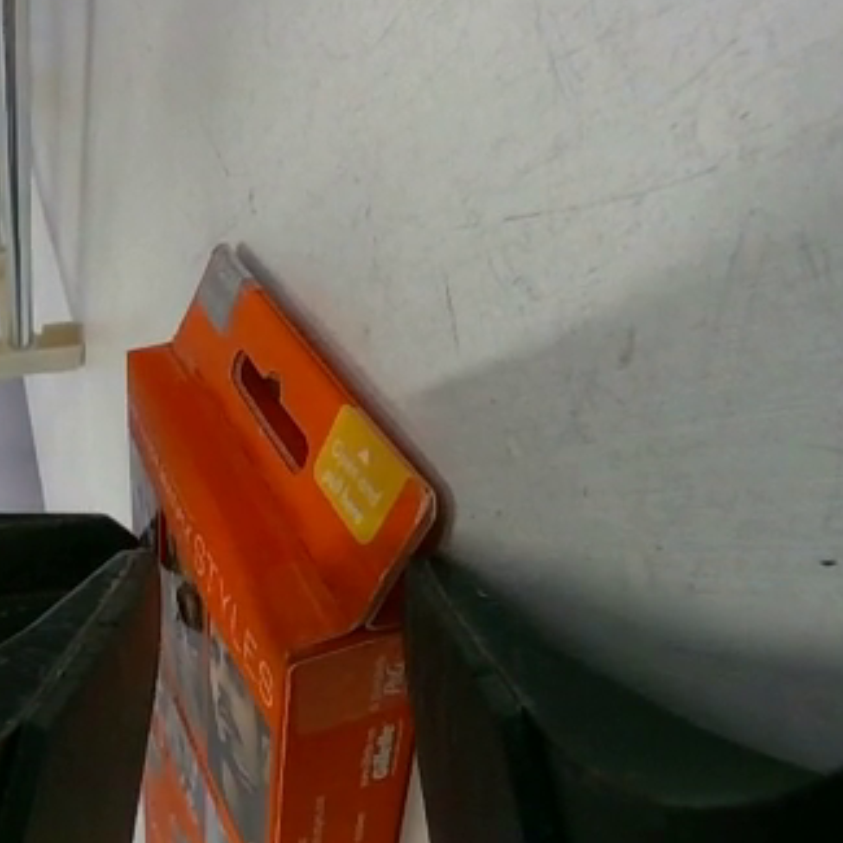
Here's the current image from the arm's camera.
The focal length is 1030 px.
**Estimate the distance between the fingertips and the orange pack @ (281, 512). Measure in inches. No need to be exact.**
1

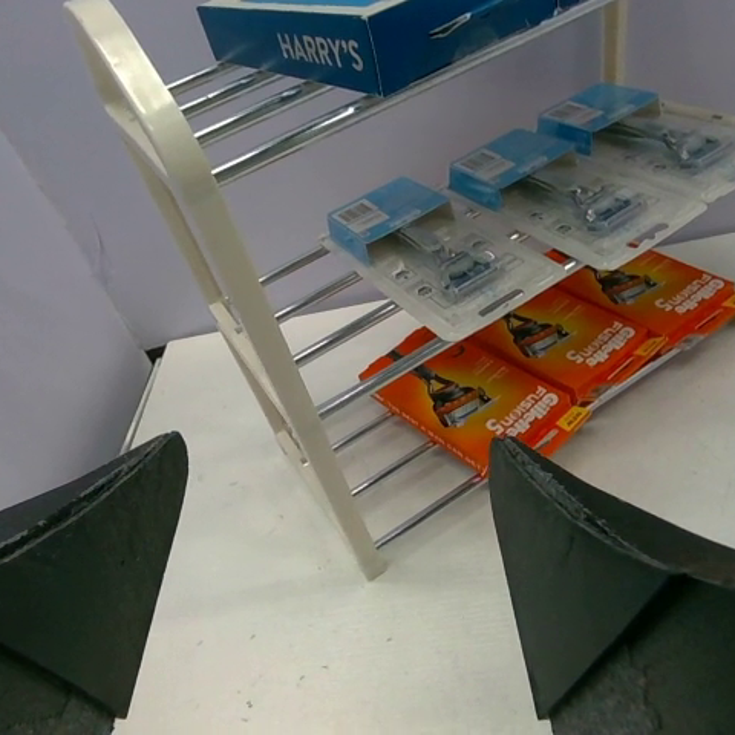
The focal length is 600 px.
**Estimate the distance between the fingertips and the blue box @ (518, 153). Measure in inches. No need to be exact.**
17

